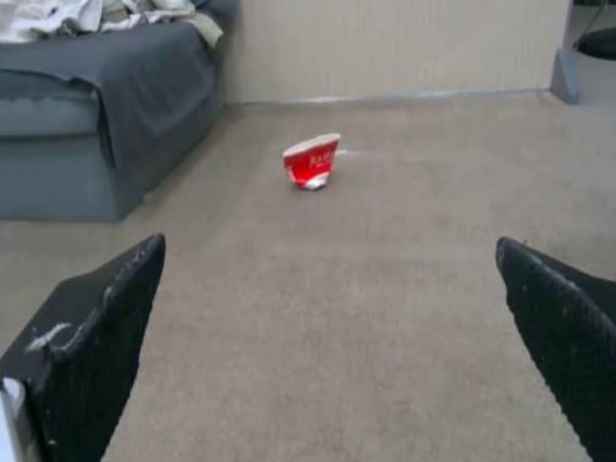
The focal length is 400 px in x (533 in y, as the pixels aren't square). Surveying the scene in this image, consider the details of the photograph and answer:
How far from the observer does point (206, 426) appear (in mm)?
474

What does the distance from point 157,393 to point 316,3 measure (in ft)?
3.919

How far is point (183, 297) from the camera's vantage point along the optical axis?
2.185 feet

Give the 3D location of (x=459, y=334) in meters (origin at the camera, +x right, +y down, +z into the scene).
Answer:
(0.218, 0.112, 0.593)

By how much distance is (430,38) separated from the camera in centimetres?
142.0

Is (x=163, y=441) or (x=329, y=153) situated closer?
(x=163, y=441)

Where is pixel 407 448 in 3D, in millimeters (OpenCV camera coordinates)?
(111, 183, 453)

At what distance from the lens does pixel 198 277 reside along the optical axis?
0.713 metres

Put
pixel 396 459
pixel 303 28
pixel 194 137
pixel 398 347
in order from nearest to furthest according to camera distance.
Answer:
1. pixel 396 459
2. pixel 398 347
3. pixel 194 137
4. pixel 303 28

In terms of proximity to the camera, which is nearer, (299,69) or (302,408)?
(302,408)

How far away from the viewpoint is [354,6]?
140.9cm

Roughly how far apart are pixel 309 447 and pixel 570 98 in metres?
1.309

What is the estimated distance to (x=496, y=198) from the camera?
908 mm

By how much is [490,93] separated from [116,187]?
1.244 metres

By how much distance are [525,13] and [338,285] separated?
1124 millimetres

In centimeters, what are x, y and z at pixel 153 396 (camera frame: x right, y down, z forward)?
(-20.0, 16.1, 50.5)

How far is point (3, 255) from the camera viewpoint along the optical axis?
806 millimetres

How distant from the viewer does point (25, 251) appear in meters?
0.815

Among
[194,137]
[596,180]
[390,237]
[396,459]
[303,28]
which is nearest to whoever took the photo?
[396,459]

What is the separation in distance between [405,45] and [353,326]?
1051 millimetres

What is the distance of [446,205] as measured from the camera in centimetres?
89.0

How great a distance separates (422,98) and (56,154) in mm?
1157
